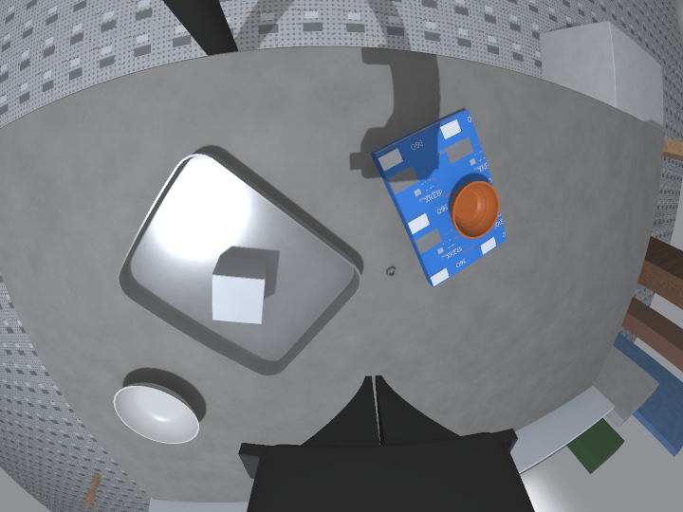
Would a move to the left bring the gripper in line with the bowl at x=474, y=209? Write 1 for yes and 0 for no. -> 0
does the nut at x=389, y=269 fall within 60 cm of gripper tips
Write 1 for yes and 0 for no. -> 1
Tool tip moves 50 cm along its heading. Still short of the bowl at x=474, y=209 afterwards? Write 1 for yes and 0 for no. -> 0
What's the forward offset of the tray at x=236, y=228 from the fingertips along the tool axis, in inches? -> Approx. 9.9 in
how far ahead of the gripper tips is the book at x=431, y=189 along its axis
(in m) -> Approx. 0.288 m
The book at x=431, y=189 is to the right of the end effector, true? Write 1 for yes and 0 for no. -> 1
